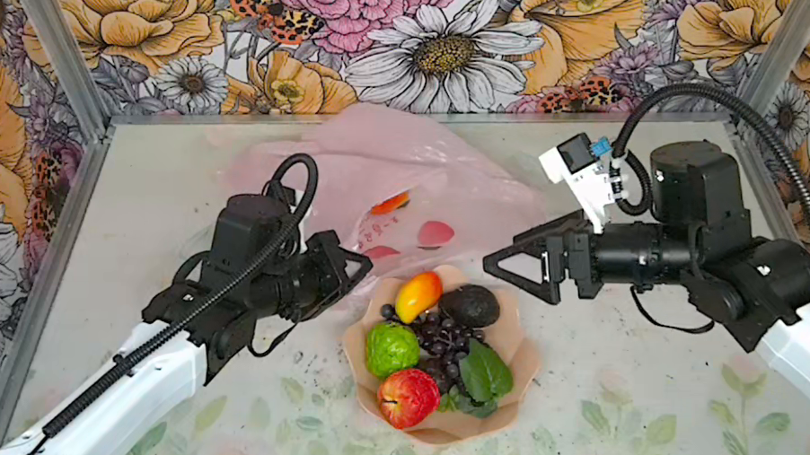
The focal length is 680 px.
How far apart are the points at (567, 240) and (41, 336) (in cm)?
76.5
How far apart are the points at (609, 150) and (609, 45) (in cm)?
59.7
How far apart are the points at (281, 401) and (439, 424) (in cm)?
21.2
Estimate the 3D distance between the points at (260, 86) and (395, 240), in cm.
39.7
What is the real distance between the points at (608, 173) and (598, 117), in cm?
69.7
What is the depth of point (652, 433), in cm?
87.5
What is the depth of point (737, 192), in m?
0.561
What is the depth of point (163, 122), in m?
1.279
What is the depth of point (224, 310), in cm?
60.1
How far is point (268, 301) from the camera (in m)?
0.674
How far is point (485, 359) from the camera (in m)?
0.864
